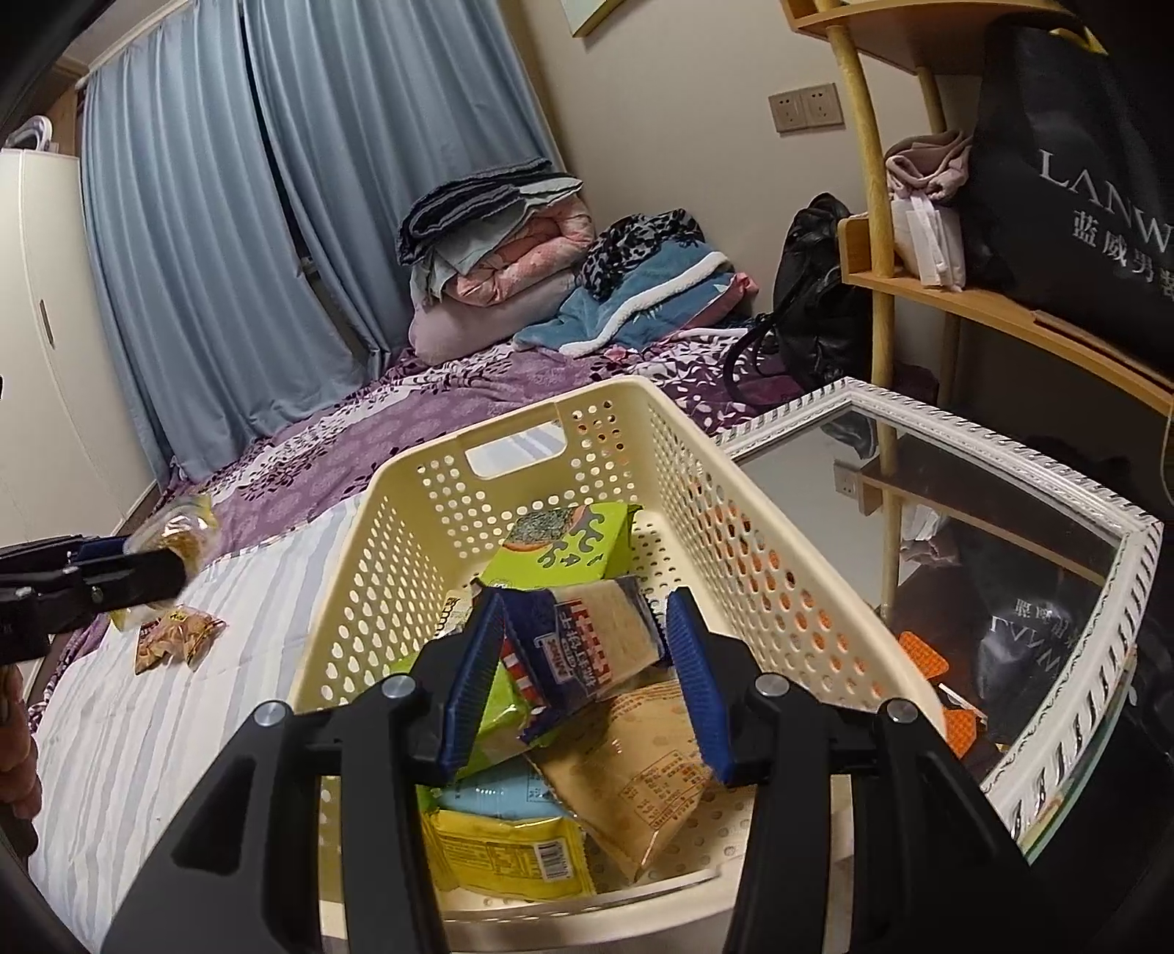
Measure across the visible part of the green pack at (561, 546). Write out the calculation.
Actual size ≈ 8.7 cm
Edges: (495, 554), (631, 539)
Size in the image = √((631 - 495)² + (554 - 539)²) = 137 px
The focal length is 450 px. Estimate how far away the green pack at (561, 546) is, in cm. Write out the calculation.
Distance from the camera = focal length × actual size / size in the image = 450 × 8.7 / 137 = 28.6 cm
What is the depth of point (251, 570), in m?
0.487
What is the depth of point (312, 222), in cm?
109.7
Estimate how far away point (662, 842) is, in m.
0.108
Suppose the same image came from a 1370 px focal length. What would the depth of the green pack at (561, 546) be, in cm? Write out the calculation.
Distance from the camera = focal length × actual size / size in the image = 1370 × 8.7 / 137 = 87.0 cm
